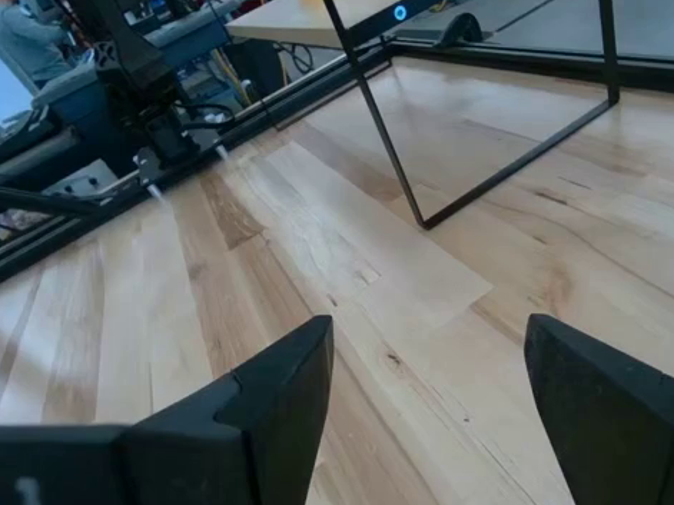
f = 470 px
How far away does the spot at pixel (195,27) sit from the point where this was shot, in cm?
About 107 cm from the camera.
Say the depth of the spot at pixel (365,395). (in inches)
It's about 10 in away.
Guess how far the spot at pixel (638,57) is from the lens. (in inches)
It's 15 in away.
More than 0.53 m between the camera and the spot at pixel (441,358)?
nope
